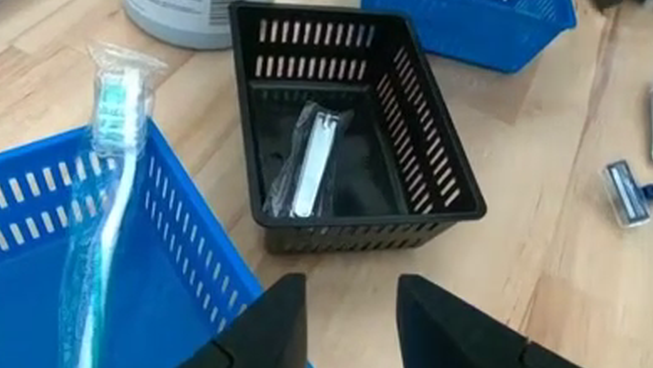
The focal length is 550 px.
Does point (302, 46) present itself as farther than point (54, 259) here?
Yes

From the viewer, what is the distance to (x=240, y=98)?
0.273 meters

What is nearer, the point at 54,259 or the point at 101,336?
the point at 101,336

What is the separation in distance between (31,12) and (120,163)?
200mm

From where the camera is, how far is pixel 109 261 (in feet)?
0.704

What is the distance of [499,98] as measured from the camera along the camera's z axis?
40.3cm

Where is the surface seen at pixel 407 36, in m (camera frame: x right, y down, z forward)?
(0.049, -0.090, 0.339)

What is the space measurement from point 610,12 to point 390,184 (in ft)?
1.080

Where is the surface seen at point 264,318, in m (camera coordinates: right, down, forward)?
(-0.010, 0.021, 0.083)

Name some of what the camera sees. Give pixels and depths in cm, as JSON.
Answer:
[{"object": "black tray", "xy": [341, 204], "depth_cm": 31.0}, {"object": "wrapped toothbrush", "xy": [104, 177], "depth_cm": 22.2}]

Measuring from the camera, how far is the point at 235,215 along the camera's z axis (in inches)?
11.57

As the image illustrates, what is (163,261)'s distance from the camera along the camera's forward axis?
0.266m

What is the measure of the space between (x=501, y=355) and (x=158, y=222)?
224mm

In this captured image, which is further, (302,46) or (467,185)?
(302,46)

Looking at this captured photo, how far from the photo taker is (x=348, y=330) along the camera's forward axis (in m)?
0.267

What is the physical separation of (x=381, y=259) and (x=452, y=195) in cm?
5.2

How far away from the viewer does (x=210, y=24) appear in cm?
34.9

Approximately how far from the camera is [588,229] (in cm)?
34.4
